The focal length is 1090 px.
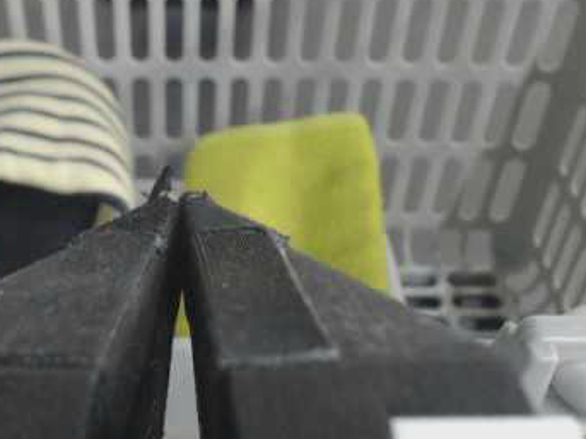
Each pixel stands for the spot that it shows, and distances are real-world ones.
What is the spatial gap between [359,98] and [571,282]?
5.10 inches

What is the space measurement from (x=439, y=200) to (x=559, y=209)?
0.061 m

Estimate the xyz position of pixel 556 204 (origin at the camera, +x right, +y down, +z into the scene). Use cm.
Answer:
(12.5, -0.8, 53.0)

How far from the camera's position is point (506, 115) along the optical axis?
0.515m

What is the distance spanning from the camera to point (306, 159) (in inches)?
17.38

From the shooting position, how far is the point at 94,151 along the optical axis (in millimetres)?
411

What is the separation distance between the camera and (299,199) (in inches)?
16.87

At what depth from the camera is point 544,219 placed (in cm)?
54.3

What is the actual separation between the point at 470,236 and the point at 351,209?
0.526ft

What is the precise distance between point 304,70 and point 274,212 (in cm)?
7.9

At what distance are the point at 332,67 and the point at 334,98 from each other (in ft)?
0.076

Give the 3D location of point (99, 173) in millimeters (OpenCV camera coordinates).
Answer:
(-71, -17, 399)

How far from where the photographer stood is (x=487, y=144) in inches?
20.77

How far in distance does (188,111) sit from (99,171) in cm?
9.4

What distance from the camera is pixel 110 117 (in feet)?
1.475

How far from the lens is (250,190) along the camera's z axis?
1.416 ft

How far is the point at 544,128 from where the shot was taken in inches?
20.55

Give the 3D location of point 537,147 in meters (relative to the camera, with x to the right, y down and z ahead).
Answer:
(0.116, -0.034, 0.529)
